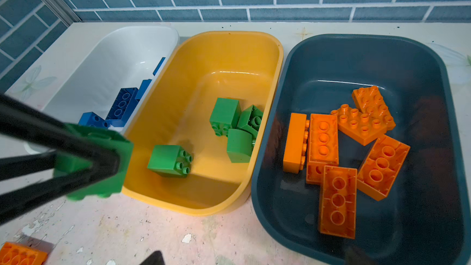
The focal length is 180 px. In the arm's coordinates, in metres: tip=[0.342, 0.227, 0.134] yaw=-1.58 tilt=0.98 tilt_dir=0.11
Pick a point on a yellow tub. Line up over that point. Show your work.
Yellow tub: at (227, 65)
Going straight down, the gripper lands at: (271, 259)
Error right in the image ≈ -0.056 m
Error up in the image ≈ 0.272 m
Image right, in the arm's axes = (cos(yaw), sin(yaw)) = (cos(-1.58), sin(-1.58)) = (-0.009, -1.000)
Image up, in the arm's axes = (-sin(yaw), cos(yaw)) = (1.000, -0.009)
Move = error right * image right + error up * image up = -0.056 * (-0.009, -1.000) + 0.272 * (1.000, -0.009) = (0.273, 0.054) m
Goal = tip + move = (0.342, 0.227) + (0.273, 0.054) = (0.615, 0.281) m
Distance to move = sqrt(0.273^2 + 0.054^2) = 0.278 m
Already lined up (within 0.02 m)? 0.278 >= 0.02, so no
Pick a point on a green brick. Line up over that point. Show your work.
Green brick: at (227, 109)
Going straight down, the gripper lands at: (271, 259)
Error right in the image ≈ -0.046 m
Error up in the image ≈ 0.168 m
Image right, in the arm's axes = (cos(yaw), sin(yaw)) = (cos(-1.58), sin(-1.58)) = (-0.009, -1.000)
Image up, in the arm's axes = (-sin(yaw), cos(yaw)) = (1.000, -0.009)
Move = error right * image right + error up * image up = -0.046 * (-0.009, -1.000) + 0.168 * (1.000, -0.009) = (0.168, 0.044) m
Goal = tip + move = (0.342, 0.227) + (0.168, 0.044) = (0.510, 0.271) m
Distance to move = sqrt(0.168^2 + 0.044^2) = 0.174 m
Already lined up (within 0.02 m)? 0.174 >= 0.02, so no
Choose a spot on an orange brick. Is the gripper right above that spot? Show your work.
Orange brick: at (381, 166)
Going straight down, the gripper lands at: (271, 259)
Error right in the image ≈ 0.129 m
Error up in the image ≈ 0.083 m
Image right, in the arm's axes = (cos(yaw), sin(yaw)) = (cos(-1.58), sin(-1.58)) = (-0.009, -1.000)
Image up, in the arm's axes = (-sin(yaw), cos(yaw)) = (1.000, -0.009)
Move = error right * image right + error up * image up = 0.129 * (-0.009, -1.000) + 0.083 * (1.000, -0.009) = (0.082, -0.130) m
Goal = tip + move = (0.342, 0.227) + (0.082, -0.130) = (0.424, 0.097) m
Distance to move = sqrt(0.082^2 + (-0.130)^2) = 0.154 m
Lined up (within 0.02 m)? 0.154 >= 0.02, so no
